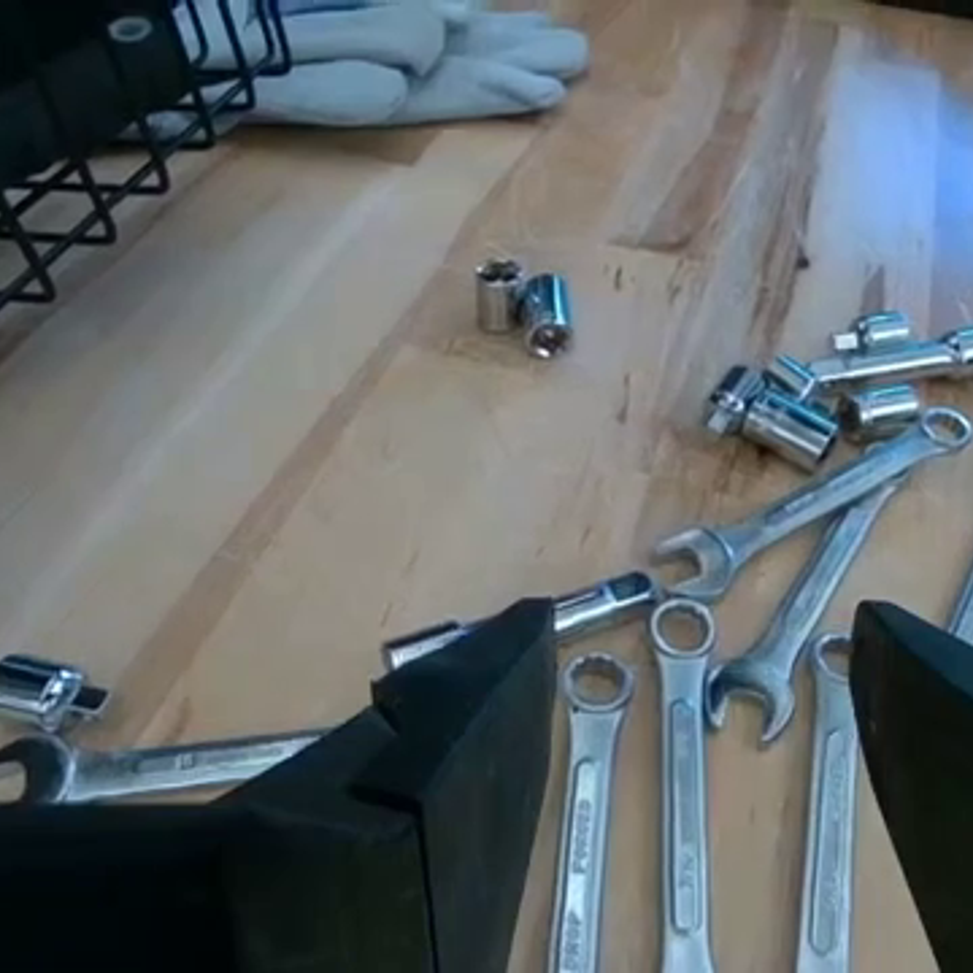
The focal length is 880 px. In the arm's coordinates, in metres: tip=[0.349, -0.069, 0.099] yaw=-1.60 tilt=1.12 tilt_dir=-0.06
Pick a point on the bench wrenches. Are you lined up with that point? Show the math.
Bench wrenches: pixel (825, 579)
Spot straight below the gripper: (613, 926)
Offset right in the picture ~ 0.058 m
Offset up in the picture ~ 0.090 m
Picture right, in the arm's axes = (cos(yaw), sin(yaw)) = (cos(-1.60), sin(-1.60)) = (-0.029, -1.000)
Picture up, in the arm's axes = (-sin(yaw), cos(yaw)) = (1.000, -0.029)
Move = offset right * picture right + offset up * picture up = 0.058 * (-0.029, -1.000) + 0.090 * (1.000, -0.029) = (0.088, -0.061) m
Goal = tip + move = (0.349, -0.069) + (0.088, -0.061) = (0.437, -0.130) m
Distance to move = sqrt(0.088**2 + (-0.061)**2) = 0.107 m
Lined up (within 0.02 m)? 0.107 >= 0.02, so no
